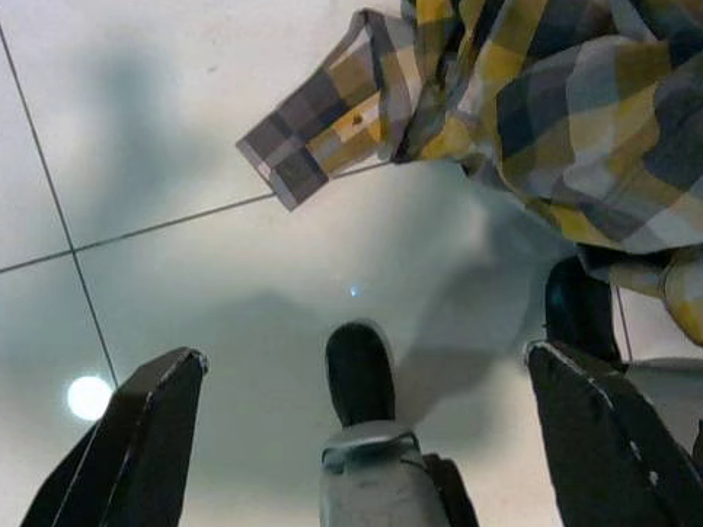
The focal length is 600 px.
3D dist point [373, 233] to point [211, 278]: 7.2 in
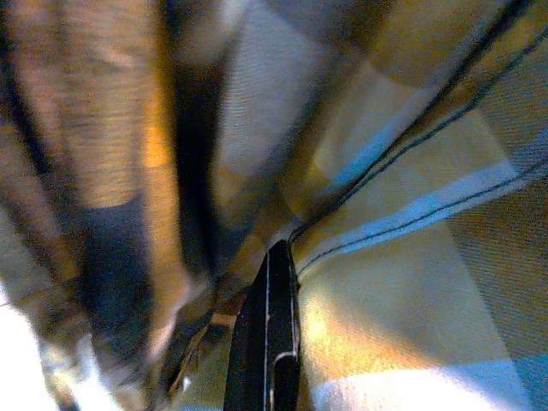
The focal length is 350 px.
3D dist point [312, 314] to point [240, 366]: 0.8 in
